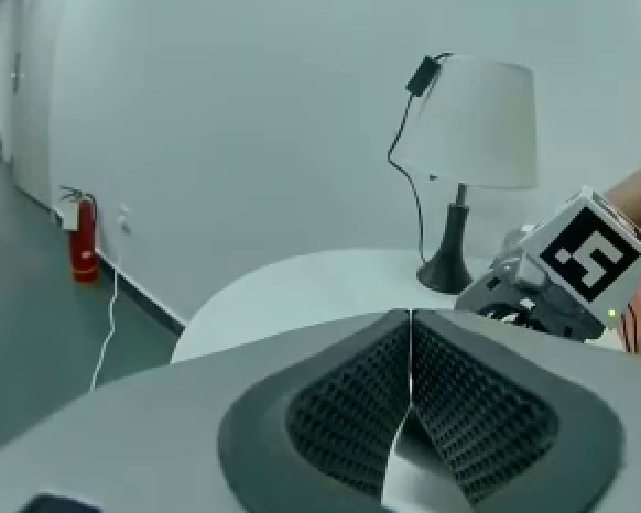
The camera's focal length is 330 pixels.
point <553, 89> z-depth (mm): 449
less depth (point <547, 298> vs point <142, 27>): point <547, 298>
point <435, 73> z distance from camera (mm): 390
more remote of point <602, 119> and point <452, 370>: point <602, 119>
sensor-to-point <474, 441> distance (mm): 84
